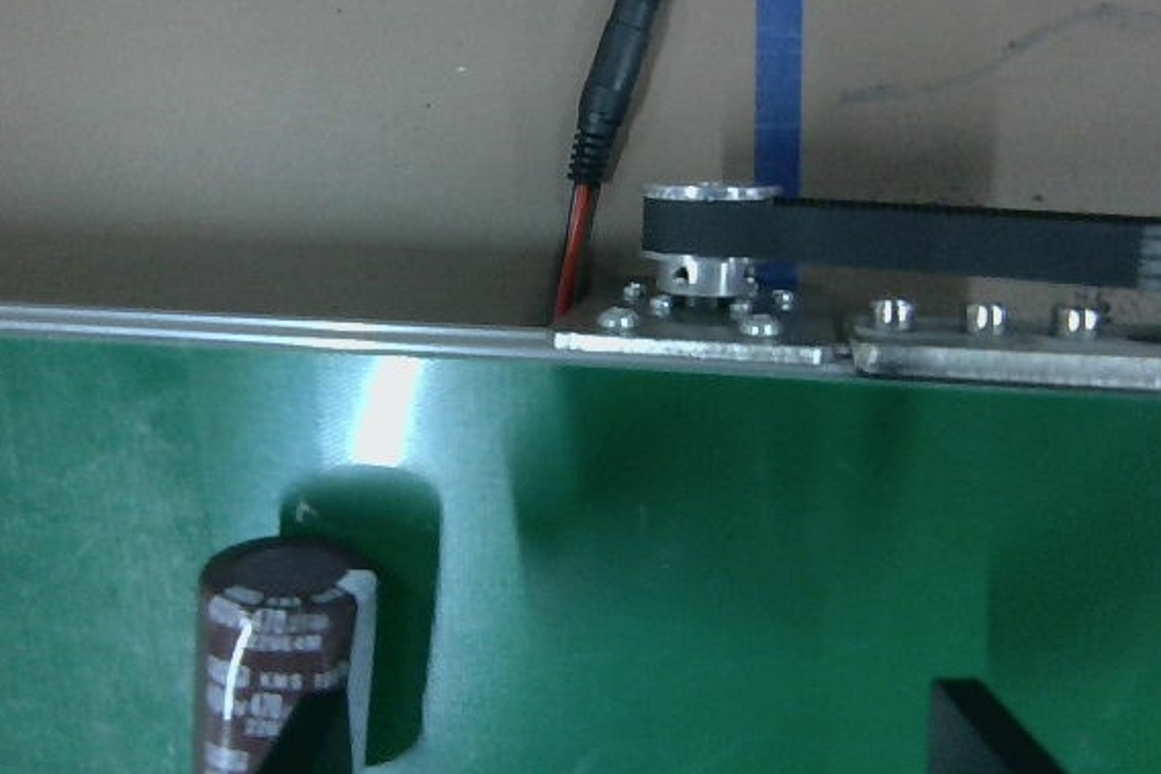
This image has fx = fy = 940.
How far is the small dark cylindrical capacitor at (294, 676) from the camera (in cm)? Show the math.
True span ≈ 2.9 cm
Edge pixels: (196, 674), (368, 678)
Span in the image = sqrt((368 - 196)^2 + (678 - 674)^2) = 172 px
Depth = focal length * true span / span in the image = 940 * 2.9 / 172 = 15.8 cm
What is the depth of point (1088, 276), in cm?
14.6
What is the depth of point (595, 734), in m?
0.176
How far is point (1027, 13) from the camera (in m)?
0.196
